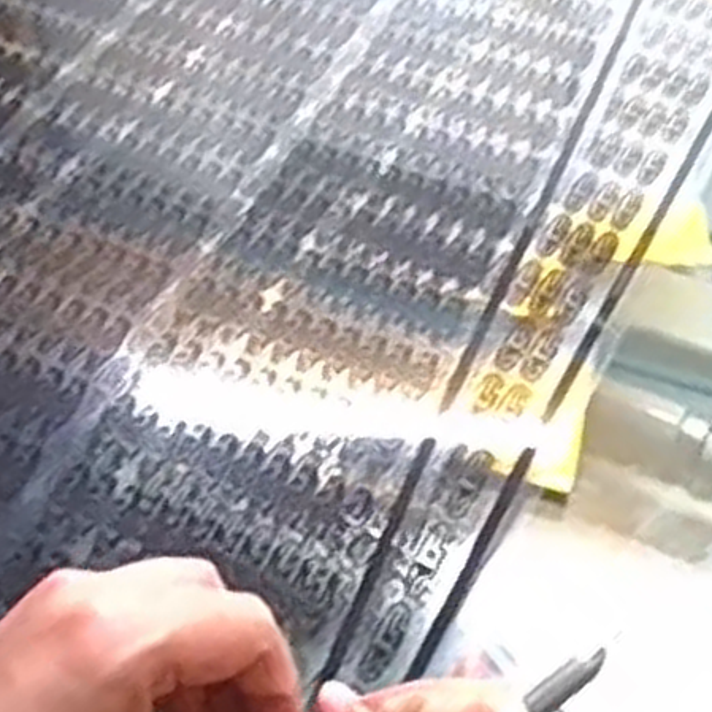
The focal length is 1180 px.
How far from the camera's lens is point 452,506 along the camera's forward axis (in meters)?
0.40

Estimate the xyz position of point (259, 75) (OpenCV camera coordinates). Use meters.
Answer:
(-0.045, -0.129, 0.534)

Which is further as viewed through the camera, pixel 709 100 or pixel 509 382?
pixel 709 100

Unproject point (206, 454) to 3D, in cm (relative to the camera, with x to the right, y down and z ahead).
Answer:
(-5.0, 3.3, 41.2)

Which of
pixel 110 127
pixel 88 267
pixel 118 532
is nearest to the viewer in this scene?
pixel 118 532

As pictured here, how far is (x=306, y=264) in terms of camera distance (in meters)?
0.46

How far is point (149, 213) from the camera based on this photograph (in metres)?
0.48

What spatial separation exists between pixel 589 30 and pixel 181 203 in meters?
0.22

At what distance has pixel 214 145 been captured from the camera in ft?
1.65

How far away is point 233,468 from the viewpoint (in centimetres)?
40.9

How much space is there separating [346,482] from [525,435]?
0.06m

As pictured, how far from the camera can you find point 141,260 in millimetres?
462

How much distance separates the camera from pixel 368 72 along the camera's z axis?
1.750 feet

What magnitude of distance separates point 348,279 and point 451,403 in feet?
0.23

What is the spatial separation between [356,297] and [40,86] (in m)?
0.19

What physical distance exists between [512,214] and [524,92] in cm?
8.0

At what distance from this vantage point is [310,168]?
491mm

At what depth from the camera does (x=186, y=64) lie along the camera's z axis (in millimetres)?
538

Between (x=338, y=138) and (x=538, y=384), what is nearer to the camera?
(x=538, y=384)

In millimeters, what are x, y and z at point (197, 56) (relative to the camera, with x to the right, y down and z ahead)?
(-74, -139, 541)

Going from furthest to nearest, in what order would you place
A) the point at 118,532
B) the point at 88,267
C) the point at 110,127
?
the point at 110,127 → the point at 88,267 → the point at 118,532

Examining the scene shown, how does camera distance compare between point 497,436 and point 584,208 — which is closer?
point 497,436
